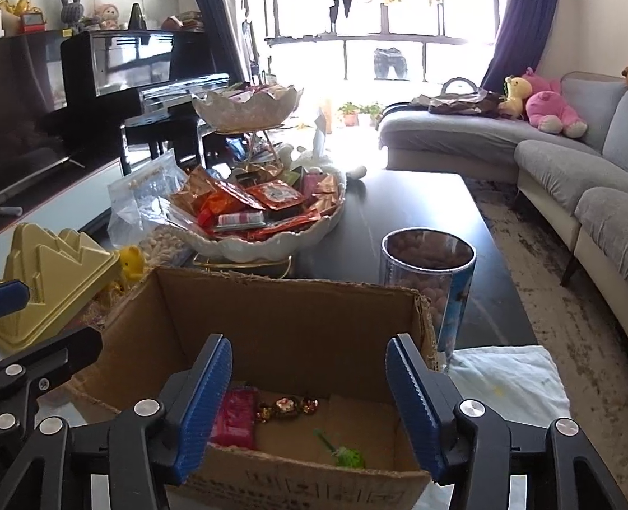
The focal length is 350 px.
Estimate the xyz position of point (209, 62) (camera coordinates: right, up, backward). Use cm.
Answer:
(-82.4, 152.3, -234.8)

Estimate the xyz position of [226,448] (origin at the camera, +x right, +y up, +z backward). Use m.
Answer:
(-0.041, -0.092, -0.141)

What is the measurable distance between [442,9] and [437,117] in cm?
202.6

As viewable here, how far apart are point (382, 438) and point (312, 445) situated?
6.5 centimetres

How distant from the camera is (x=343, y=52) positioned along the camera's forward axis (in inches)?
137.82

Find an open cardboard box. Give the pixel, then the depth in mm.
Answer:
(282, 316), 279 mm

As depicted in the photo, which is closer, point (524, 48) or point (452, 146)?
point (452, 146)

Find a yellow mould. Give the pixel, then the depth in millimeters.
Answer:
[46,282], 302 millimeters

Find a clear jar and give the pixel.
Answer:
[427, 277]

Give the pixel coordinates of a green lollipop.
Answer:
[343, 454]

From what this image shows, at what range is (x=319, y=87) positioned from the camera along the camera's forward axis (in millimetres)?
3675

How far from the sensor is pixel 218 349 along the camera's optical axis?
0.106 m

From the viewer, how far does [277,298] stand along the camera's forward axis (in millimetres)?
270

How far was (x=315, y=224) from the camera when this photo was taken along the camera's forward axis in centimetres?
44.8

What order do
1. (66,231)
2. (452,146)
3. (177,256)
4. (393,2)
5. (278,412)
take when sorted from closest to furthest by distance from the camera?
(278,412), (66,231), (177,256), (452,146), (393,2)

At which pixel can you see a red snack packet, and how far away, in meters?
[234,417], 0.288 meters

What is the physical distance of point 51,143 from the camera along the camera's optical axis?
139.1 centimetres

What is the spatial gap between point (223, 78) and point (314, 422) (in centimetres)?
247.0

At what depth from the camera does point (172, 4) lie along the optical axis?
2.128m

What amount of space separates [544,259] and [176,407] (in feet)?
5.069

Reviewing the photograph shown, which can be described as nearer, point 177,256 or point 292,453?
point 292,453

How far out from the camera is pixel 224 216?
0.477 m
